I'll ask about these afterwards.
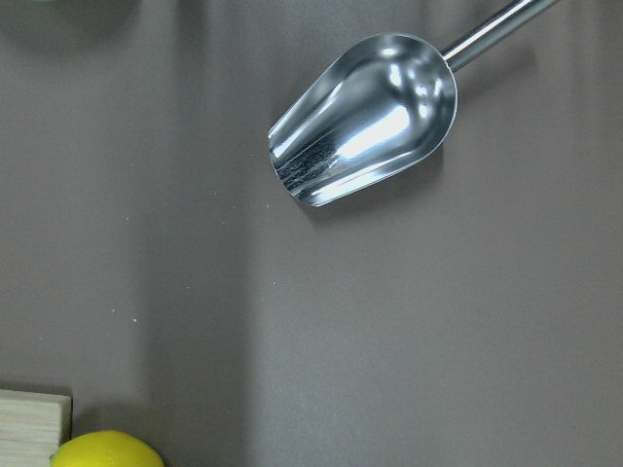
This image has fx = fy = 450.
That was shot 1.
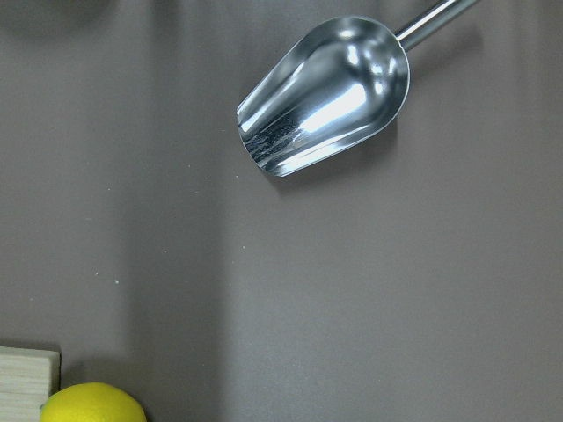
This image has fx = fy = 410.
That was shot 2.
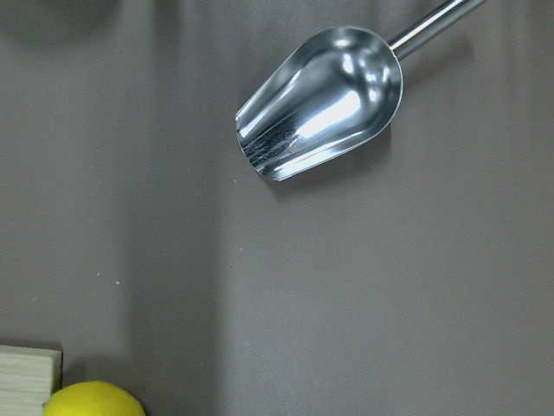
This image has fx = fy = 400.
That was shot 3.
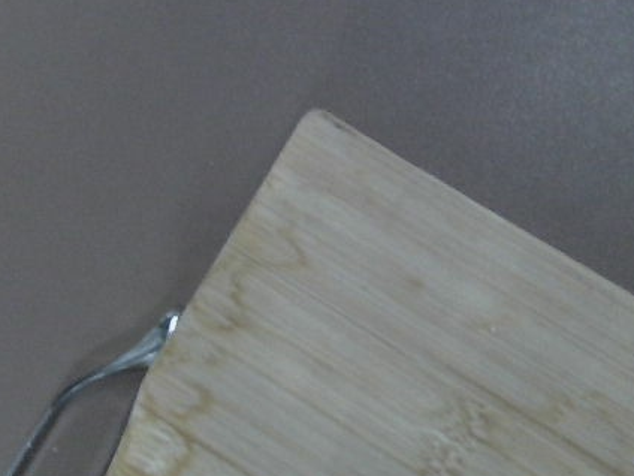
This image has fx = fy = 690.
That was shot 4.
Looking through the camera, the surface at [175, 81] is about 19.3 cm away.
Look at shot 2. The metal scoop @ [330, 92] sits 33.4 cm from the camera.
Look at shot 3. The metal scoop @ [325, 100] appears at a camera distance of 34.0 cm.
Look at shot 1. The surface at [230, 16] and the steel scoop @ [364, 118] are 14.2 cm apart.
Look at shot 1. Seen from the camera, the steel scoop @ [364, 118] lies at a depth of 34.0 cm.
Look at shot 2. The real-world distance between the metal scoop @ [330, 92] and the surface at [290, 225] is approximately 11.8 cm.
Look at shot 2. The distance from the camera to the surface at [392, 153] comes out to 36.0 cm.
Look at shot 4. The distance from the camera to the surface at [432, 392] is 16.5 cm.
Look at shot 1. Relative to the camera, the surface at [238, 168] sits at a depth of 36.7 cm.
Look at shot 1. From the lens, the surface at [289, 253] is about 36.7 cm away.
